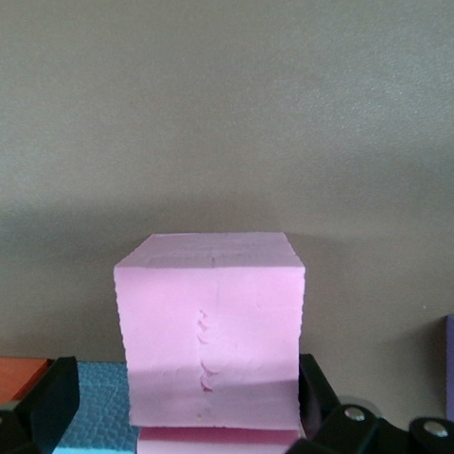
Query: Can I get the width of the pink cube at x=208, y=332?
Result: Around 2.4 inches.
